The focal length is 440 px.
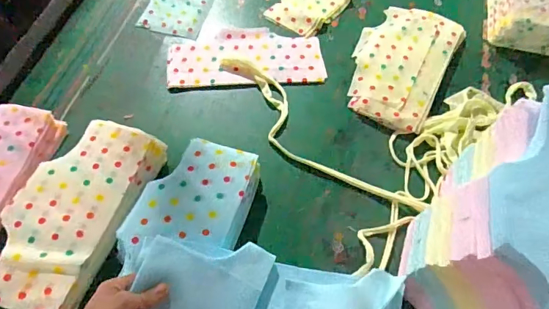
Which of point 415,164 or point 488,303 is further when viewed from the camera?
point 415,164

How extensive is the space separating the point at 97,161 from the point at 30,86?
311 millimetres

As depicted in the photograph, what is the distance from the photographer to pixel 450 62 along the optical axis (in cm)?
81.5

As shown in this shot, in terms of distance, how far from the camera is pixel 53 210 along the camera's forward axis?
592 millimetres

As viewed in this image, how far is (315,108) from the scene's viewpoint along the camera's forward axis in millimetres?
771

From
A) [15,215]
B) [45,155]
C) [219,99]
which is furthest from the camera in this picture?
[219,99]

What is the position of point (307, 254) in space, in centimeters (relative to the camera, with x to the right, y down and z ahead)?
(4.7, 14.6, 64.1)

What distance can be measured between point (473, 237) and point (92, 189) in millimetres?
488

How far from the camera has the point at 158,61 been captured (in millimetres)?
830

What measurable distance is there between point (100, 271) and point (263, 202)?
25.1cm

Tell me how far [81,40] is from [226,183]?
1.570ft

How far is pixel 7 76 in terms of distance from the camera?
833mm

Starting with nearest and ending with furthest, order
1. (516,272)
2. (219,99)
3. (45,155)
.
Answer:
(516,272) → (45,155) → (219,99)

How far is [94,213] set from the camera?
59.6 cm

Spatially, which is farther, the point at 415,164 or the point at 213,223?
the point at 415,164

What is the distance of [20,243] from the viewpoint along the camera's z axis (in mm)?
568

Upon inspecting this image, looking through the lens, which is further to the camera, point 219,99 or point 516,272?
point 219,99

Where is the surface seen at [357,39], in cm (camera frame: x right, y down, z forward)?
(16.3, -22.8, 86.3)

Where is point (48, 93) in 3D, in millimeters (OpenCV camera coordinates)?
(-419, -113, 793)

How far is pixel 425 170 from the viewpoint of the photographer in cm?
70.8

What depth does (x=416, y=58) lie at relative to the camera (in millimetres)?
811

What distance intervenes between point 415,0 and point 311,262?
62.2 centimetres

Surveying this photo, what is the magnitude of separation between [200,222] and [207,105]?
25.4 cm
